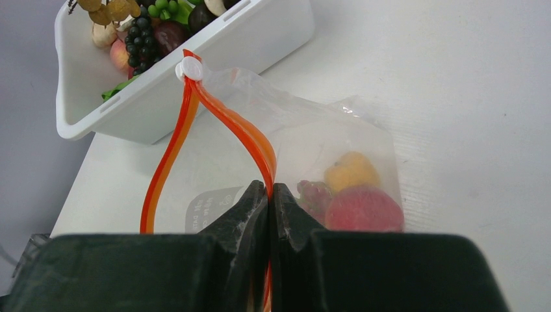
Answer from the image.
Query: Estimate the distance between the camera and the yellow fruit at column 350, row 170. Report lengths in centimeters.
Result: 35.0
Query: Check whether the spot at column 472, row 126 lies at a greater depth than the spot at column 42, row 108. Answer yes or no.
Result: No
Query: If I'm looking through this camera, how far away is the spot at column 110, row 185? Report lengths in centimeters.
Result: 54.7
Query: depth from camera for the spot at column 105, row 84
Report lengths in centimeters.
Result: 52.7
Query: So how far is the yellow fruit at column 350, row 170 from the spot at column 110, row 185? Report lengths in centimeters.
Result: 46.3
